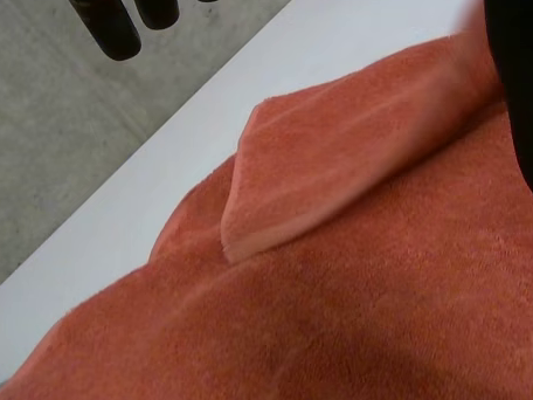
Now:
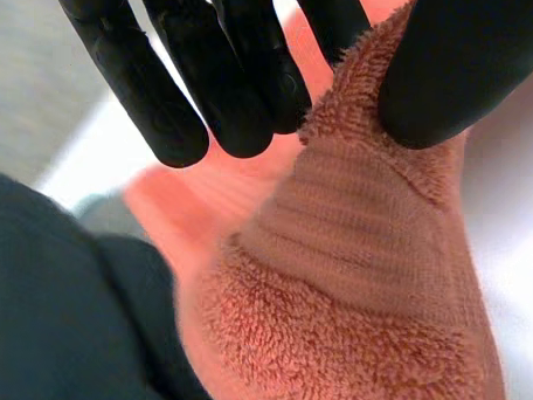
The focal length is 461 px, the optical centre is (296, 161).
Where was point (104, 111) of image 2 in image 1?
[39, 277]
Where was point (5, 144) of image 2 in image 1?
out of view
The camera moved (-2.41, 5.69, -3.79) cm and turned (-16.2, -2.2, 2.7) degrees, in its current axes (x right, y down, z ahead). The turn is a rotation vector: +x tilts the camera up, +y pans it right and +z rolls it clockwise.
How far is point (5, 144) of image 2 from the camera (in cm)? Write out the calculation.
Same point in image 1: out of view, so can't triangulate
Depth ~ 58.9 cm
